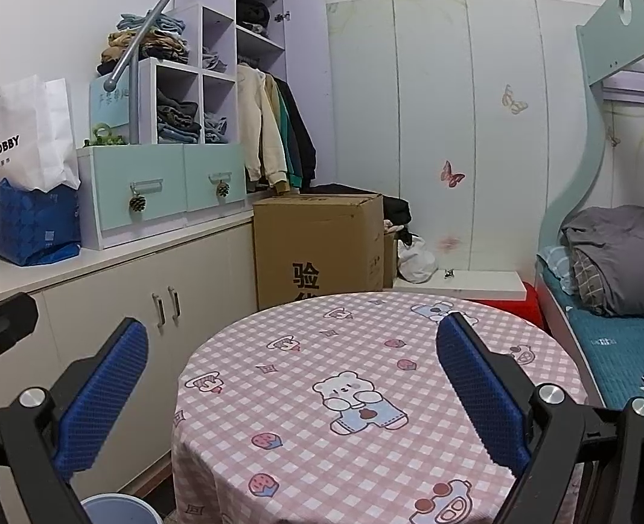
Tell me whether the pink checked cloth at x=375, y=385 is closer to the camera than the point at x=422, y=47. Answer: Yes
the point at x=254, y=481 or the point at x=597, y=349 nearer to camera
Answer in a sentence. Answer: When the point at x=254, y=481 and the point at x=597, y=349 are compared by distance to the camera, the closer is the point at x=254, y=481.
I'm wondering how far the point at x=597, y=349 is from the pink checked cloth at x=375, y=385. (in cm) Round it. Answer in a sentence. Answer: Measured point to point, the pink checked cloth at x=375, y=385 and the point at x=597, y=349 are 90 cm apart.
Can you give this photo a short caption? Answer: A robot gripper faces a cloth-covered table in a bedroom with open shelves of clothes.
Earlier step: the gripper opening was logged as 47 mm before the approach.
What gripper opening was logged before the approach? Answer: The logged gripper opening was 47 mm.
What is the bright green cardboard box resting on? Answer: The cardboard box is brown, not bright green, and it appears to rest on or near the low cabinet behind the table.
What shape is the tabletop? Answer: The tabletop is round.
